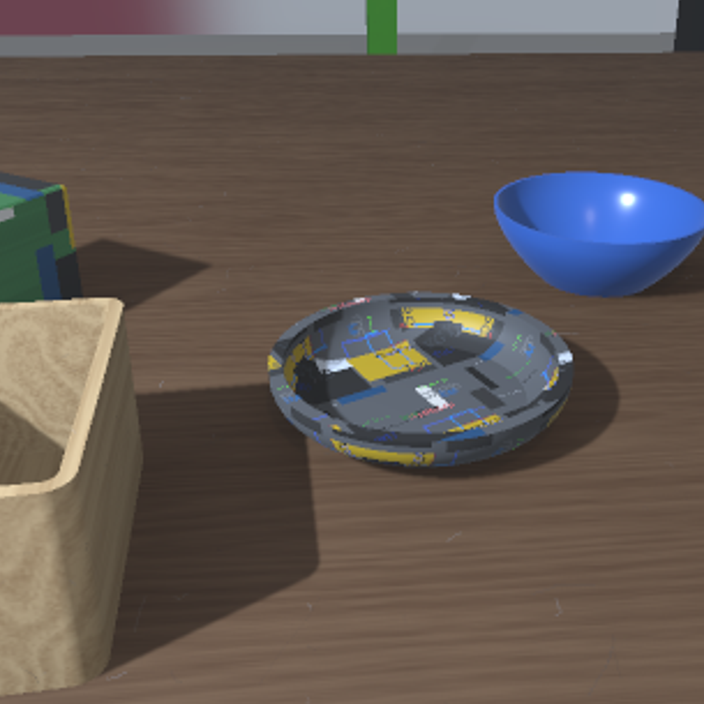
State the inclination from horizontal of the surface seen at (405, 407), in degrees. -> 0 deg
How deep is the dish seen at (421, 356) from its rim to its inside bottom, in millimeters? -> 14mm
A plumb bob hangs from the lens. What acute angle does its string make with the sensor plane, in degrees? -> 29 deg
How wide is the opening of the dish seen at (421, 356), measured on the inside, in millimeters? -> 86mm
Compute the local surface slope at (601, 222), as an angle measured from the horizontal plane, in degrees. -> 51 deg
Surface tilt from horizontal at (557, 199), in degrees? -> 61 deg
